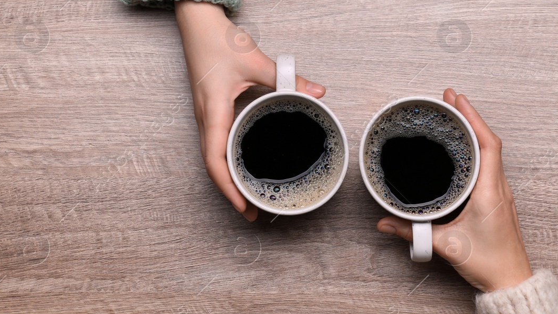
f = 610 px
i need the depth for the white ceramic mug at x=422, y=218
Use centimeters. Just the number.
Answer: 42.4
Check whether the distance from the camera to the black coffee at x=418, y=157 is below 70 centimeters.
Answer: Yes
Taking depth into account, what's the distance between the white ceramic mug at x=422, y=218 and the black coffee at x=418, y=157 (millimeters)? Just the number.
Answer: 49
